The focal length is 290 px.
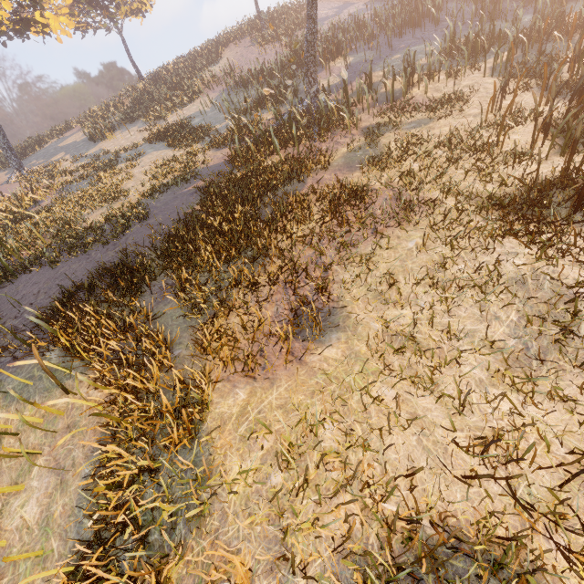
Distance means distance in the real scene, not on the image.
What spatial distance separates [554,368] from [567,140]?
17.6 ft

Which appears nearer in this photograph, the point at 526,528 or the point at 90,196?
the point at 526,528

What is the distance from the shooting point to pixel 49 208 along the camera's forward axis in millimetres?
14758

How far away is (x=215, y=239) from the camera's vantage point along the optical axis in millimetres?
7711

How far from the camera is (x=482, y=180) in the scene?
6.22m

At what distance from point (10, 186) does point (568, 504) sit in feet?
104

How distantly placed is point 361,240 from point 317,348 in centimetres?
273

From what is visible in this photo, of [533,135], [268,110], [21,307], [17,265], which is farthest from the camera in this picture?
[268,110]

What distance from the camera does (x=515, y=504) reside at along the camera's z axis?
2818 mm

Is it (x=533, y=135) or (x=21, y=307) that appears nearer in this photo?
(x=533, y=135)

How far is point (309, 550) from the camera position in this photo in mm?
2703

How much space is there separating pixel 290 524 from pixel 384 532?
0.90 m

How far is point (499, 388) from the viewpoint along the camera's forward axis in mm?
3758

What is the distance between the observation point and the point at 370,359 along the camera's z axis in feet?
14.4

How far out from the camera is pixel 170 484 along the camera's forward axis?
11.8 feet

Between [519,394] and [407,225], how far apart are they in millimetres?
3728

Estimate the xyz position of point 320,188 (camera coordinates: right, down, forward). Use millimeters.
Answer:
(821, -2959, 8344)

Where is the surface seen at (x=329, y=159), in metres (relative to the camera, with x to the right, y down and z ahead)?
(1.25, -4.38, 9.63)

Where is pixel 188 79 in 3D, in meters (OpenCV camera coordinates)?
(-9.29, -19.03, 26.19)

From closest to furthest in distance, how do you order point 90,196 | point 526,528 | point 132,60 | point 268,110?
1. point 526,528
2. point 90,196
3. point 268,110
4. point 132,60

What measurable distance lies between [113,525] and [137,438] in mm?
1015

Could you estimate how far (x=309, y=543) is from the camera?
9.01ft

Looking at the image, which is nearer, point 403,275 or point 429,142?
point 403,275
